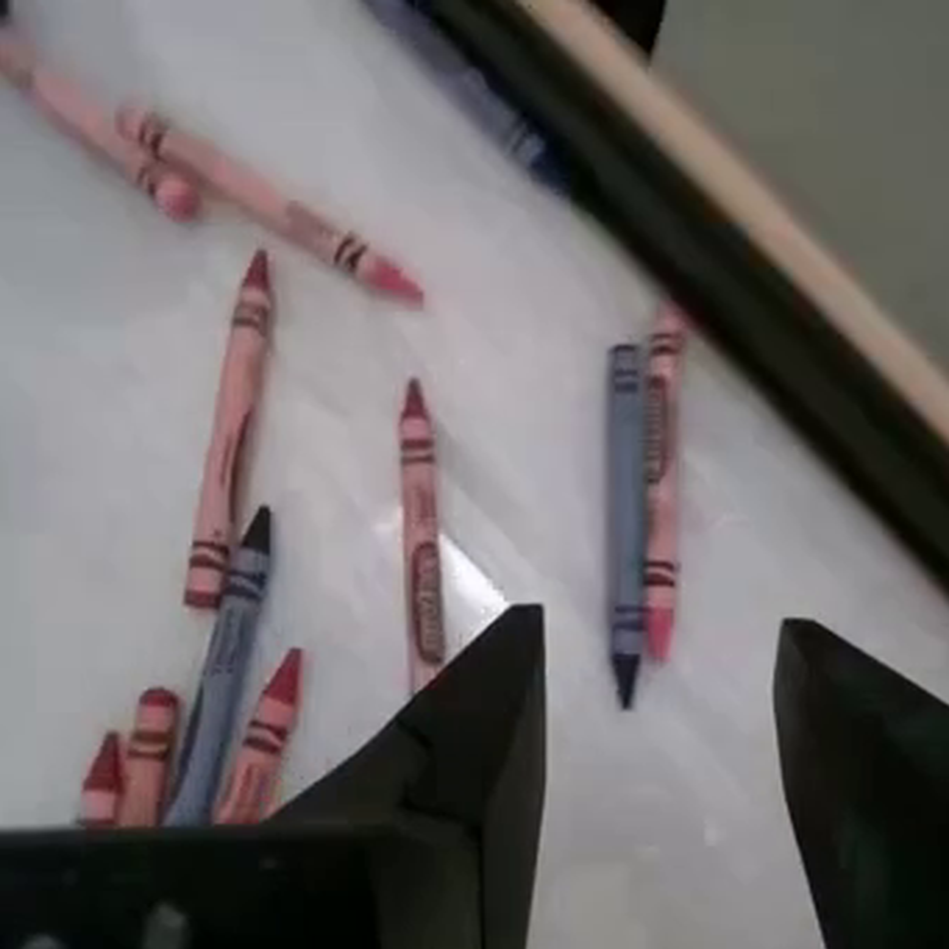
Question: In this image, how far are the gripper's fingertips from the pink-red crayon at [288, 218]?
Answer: 174mm.

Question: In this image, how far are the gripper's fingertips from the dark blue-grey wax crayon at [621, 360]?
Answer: 133mm.

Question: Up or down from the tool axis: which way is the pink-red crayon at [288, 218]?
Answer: Up.

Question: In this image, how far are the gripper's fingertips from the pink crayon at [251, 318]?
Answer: 159mm.

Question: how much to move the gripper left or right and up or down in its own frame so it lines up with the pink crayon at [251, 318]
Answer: 91mm left, 20mm up.

